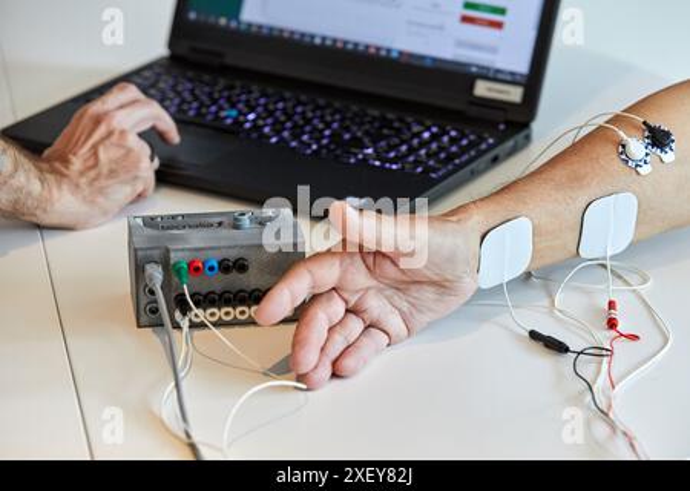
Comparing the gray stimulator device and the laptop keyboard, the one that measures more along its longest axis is the laptop keyboard.
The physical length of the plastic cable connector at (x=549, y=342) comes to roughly 0.1 feet.
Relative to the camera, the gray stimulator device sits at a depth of 4.5 feet.
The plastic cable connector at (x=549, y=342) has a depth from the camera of 4.5 feet.
